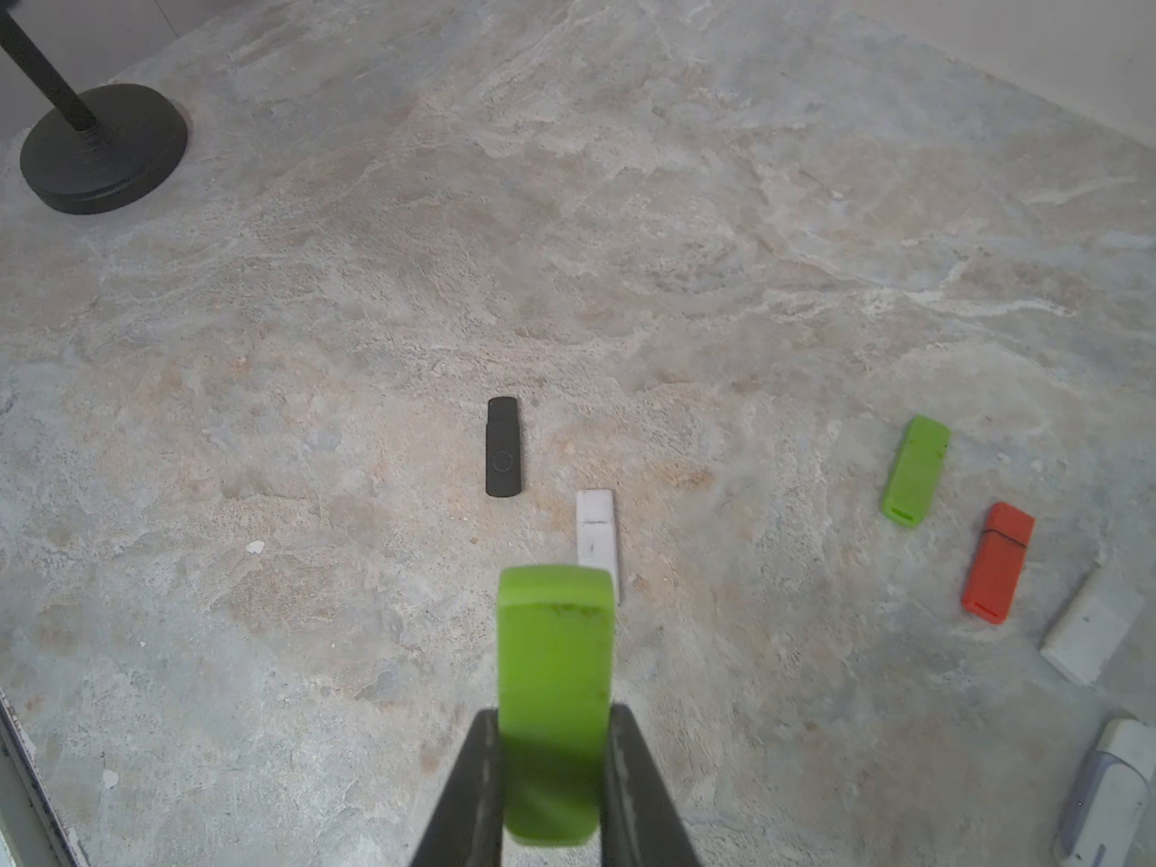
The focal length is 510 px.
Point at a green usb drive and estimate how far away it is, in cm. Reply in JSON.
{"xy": [925, 442], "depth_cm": 26.6}
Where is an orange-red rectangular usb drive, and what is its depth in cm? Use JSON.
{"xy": [1011, 525], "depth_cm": 24.9}
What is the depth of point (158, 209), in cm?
38.2
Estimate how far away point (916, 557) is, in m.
0.253
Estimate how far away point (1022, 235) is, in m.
0.324
